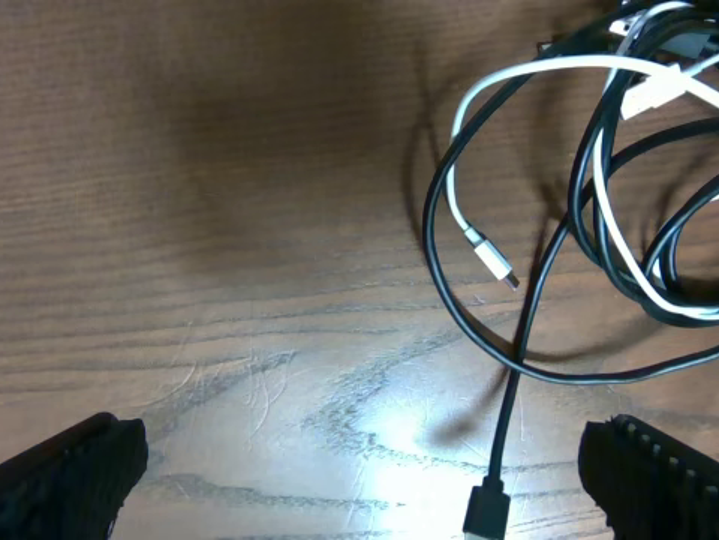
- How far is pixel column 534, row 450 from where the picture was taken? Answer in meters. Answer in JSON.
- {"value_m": 0.219}
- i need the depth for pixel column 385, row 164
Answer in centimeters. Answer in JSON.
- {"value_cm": 20.4}
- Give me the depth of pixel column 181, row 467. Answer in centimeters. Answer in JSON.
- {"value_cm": 21.0}
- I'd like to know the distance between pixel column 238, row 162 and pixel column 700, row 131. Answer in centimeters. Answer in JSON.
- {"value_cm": 19.8}
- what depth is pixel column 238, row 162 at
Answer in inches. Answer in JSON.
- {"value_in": 7.9}
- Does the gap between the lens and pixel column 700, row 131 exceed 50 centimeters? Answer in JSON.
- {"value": false}
